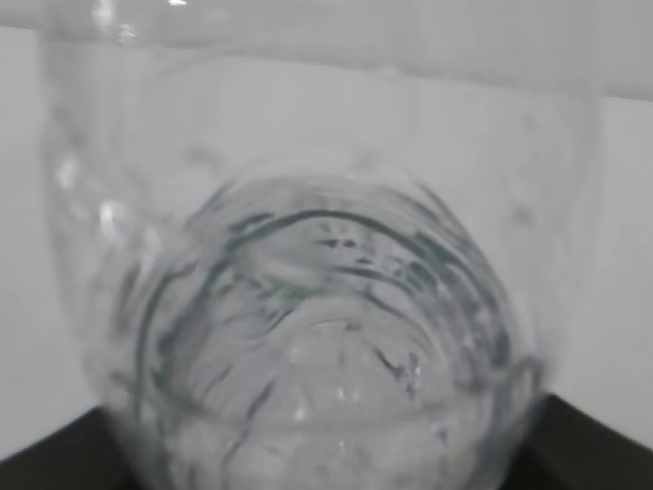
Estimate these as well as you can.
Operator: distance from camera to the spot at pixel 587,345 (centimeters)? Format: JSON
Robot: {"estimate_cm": 22.6}
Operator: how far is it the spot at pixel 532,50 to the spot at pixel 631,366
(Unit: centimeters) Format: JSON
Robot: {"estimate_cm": 27.8}
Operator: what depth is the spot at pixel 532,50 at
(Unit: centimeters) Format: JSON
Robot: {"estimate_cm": 40.5}
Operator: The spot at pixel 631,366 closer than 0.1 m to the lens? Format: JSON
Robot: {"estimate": false}
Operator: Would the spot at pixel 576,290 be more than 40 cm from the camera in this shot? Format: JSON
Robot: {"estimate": false}
